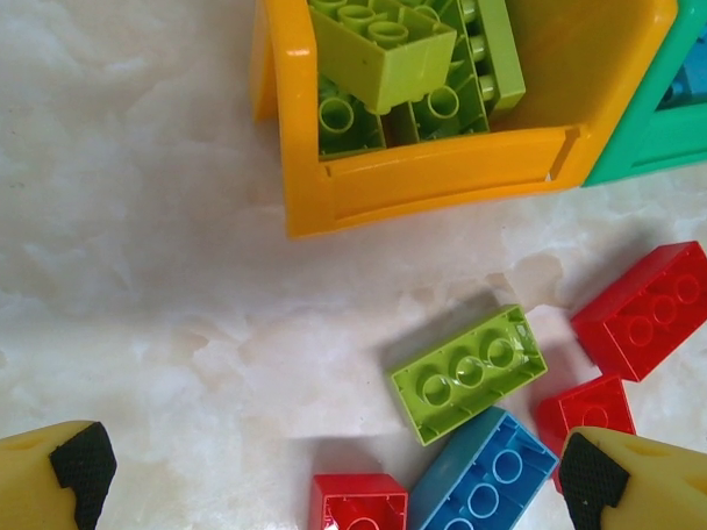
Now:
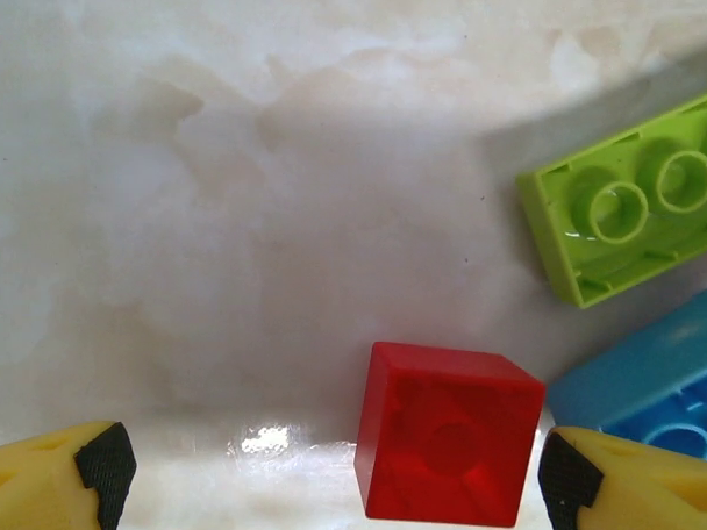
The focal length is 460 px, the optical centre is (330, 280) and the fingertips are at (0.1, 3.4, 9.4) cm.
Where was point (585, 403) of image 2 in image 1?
[418, 507]
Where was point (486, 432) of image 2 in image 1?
[376, 526]
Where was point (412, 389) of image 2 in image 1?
[336, 502]
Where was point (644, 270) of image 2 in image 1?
[456, 420]
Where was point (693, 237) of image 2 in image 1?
[482, 398]
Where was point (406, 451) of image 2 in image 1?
out of view
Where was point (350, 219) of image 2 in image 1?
[294, 400]
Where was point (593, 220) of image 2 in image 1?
[424, 396]
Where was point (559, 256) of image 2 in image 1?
[409, 417]
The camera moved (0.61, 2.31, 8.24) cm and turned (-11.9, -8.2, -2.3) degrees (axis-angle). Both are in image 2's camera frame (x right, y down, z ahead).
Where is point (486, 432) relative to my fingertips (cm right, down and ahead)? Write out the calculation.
Same point in image 1: (376, 526)
Lens distortion: small
Without the rotation = (376, 526) rotated by (11.9, 8.2, 2.3) degrees = (430, 421)
Disparity in x = 430 - 486 = -56 px
Pixels from centre = 430 - 330 = 100 px
Depth = (focal length × move right - pixels from centre × move ahead) / disparity = (460 × 0.61 - 100 × 8.24) / (-56) = (280.6 - 824) / (-56) = -543.4 / (-56) = 9.7 cm
Right of the camera = (x - centre x) × depth / focal length = (486 - 330) × 9.7 / 460 = 3.3 cm
Down from the camera = (y - centre y) × depth / focal length = (432 - 280) × 9.7 / 460 = 3.2 cm
Offset = (right, down, depth) - fingertips = (3.3, 3.2, 9.7) - (0.1, 3.4, 9.4) = (3.2, -0.2, 0.3) cm
Between the fingers? maybe
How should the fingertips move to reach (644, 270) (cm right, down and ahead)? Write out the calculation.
Same point in image 1: (456, 420)
Lens distortion: small
Without the rotation = (456, 420) rotated by (11.9, 8.2, 2.3) degrees = (519, 331)
Disparity in x = 519 - 644 = -125 px
Pixels from centre = 519 - 330 = 189 px
Depth = (focal length × move right - pixels from centre × move ahead) / disparity = (460 × 0.61 - 189 × 8.24) / (-125) = (280.6 - 1557.36) / (-125) = -1276.76 / (-125) = 10.2 cm
Right of the camera = (x - centre x) × depth / focal length = (644 - 330) × 10.2 / 460 = 7.0 cm
Down from the camera = (y - centre y) × depth / focal length = (270 - 280) × 10.2 / 460 = -0.2 cm
Offset = (right, down, depth) - fingertips = (7.0, -0.2, 10.2) - (0.1, 3.4, 9.4) = (6.9, -3.6, 0.8) cm
Between the fingers? no
